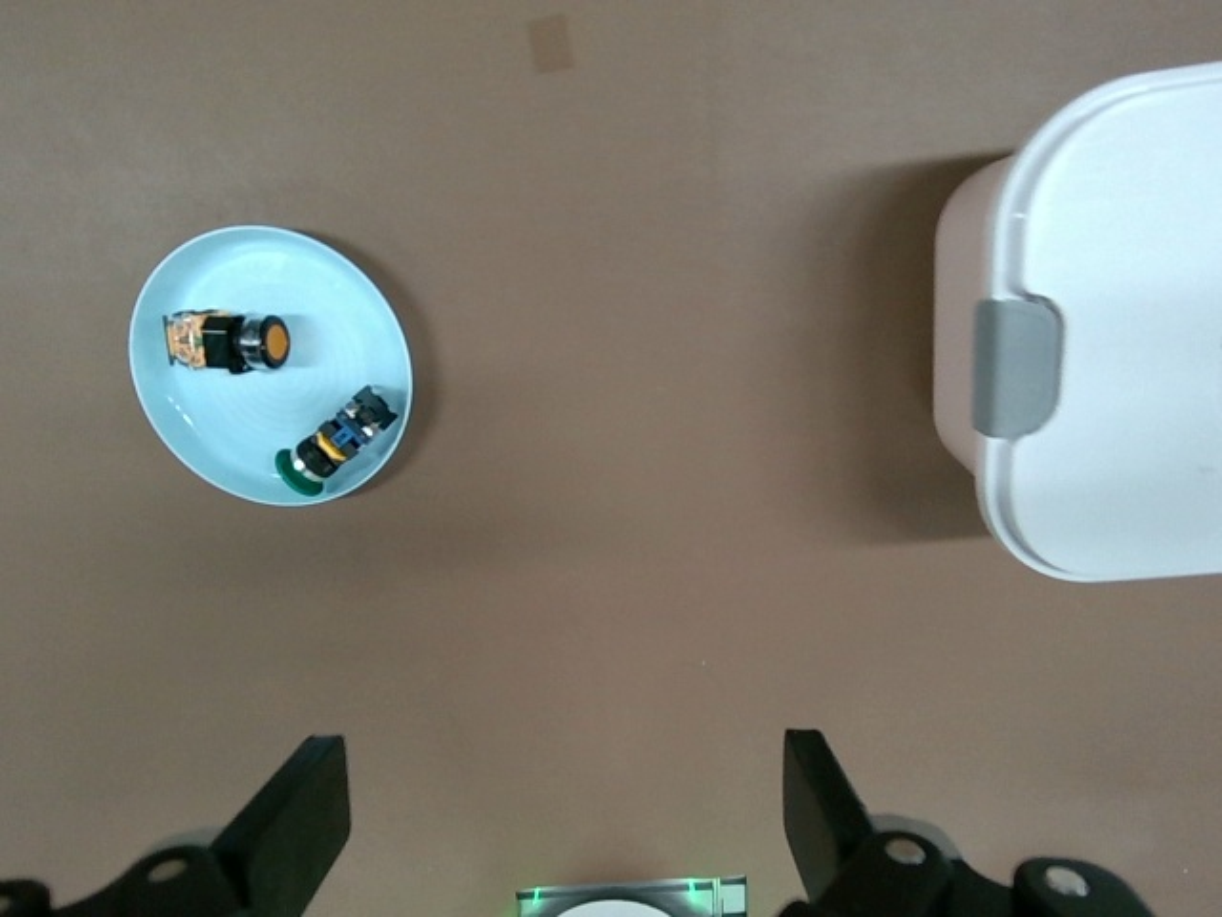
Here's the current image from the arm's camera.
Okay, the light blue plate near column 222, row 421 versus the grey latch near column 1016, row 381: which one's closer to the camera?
the grey latch
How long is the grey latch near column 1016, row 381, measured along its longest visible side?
0.063 meters
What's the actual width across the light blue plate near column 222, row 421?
0.186 meters
